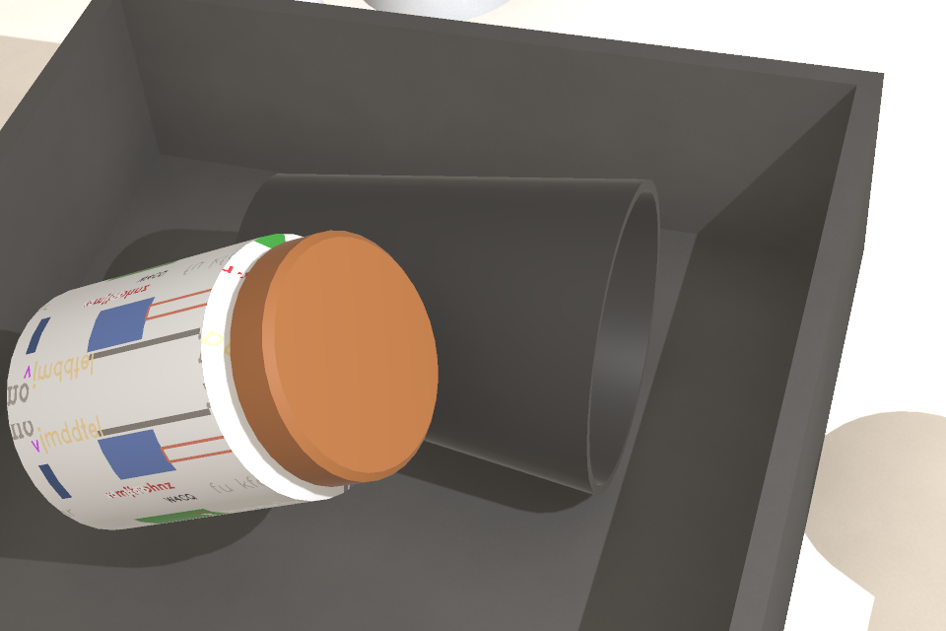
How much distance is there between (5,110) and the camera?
27.48 inches

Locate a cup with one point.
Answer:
(509, 302)

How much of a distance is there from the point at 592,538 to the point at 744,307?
105mm

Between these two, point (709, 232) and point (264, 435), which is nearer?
point (264, 435)

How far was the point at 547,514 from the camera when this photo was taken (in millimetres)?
543

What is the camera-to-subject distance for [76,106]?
602 millimetres

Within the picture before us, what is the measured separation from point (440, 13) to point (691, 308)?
18.3 cm

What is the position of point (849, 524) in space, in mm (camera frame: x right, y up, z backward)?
(110, -61, -537)

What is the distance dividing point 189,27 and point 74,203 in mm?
71

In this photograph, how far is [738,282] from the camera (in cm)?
60.4

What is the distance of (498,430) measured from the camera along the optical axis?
0.51 metres

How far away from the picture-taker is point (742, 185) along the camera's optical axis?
0.60 meters

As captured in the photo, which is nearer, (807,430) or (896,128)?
(807,430)

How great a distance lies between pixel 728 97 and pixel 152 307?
0.679 ft

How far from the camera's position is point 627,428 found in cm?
56.0

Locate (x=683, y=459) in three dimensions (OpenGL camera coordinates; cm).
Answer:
(6.3, -4.3, -55.4)

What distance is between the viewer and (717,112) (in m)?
0.58

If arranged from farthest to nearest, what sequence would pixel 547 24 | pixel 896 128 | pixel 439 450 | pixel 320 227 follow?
pixel 547 24
pixel 896 128
pixel 439 450
pixel 320 227
